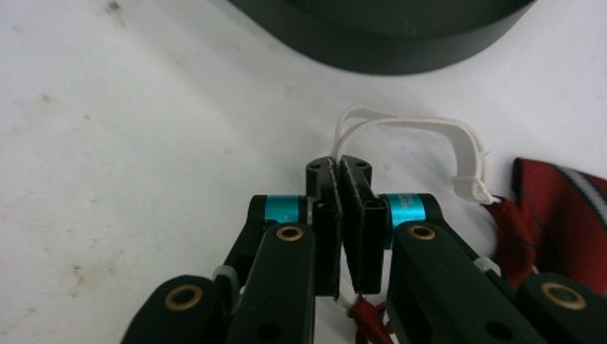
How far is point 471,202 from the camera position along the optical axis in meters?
0.124

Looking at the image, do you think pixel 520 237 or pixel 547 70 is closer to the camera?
pixel 520 237

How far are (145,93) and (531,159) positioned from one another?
0.163 meters

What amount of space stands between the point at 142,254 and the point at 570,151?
180 mm

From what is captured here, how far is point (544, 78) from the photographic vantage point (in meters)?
0.133

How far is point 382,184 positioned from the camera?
0.127 m

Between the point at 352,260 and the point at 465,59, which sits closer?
the point at 352,260

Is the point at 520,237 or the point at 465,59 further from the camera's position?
the point at 465,59

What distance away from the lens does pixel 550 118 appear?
0.130 m

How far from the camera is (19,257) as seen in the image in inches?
4.92

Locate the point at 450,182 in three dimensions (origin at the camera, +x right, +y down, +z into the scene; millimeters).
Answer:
(60, 5, 126)

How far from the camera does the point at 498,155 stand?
128 mm

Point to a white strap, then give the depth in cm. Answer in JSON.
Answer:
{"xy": [464, 151], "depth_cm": 12.3}

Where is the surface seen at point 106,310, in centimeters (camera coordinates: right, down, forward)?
(-7.7, 5.4, 12.1)

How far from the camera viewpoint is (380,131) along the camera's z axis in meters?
0.131

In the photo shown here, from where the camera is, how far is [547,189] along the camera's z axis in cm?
11.7

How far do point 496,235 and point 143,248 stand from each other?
0.460 ft

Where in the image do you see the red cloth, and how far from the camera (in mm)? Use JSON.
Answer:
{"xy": [556, 215], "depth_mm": 114}

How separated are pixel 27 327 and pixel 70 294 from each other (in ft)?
0.063
